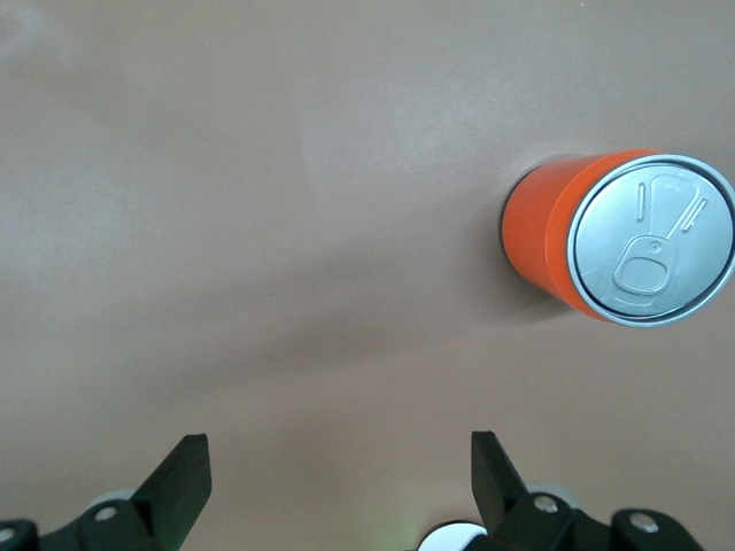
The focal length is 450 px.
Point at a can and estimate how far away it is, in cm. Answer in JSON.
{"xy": [624, 234], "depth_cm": 41.4}
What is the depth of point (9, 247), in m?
0.640
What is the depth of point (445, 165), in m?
0.602
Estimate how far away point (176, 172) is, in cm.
61.2
